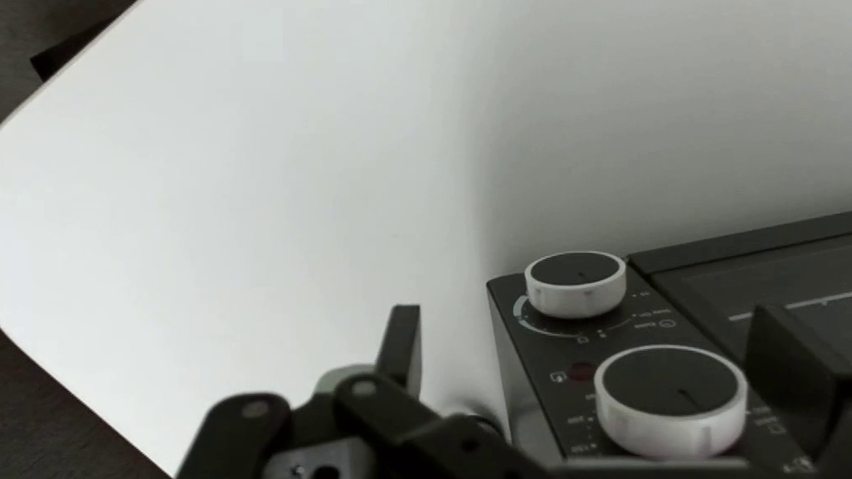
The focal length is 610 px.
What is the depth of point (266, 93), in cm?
29.1
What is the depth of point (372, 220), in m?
0.314
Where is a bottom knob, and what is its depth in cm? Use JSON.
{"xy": [673, 388], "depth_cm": 17.2}
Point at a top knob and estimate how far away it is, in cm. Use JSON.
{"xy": [577, 280], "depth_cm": 24.5}
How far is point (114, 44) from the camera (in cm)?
27.6
